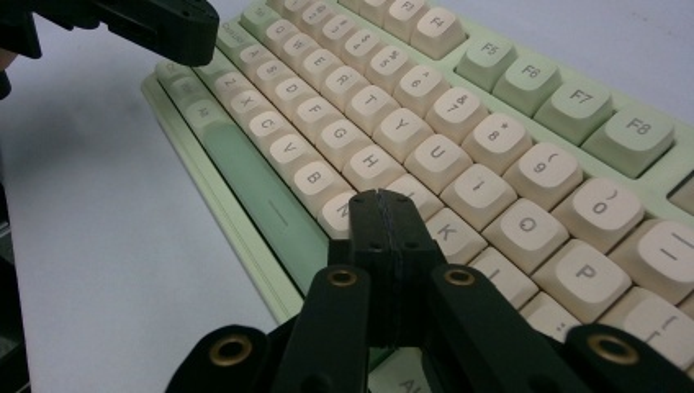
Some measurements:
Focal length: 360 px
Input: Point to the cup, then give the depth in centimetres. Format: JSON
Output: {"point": null, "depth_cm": null}
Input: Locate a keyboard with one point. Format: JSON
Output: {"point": [457, 148]}
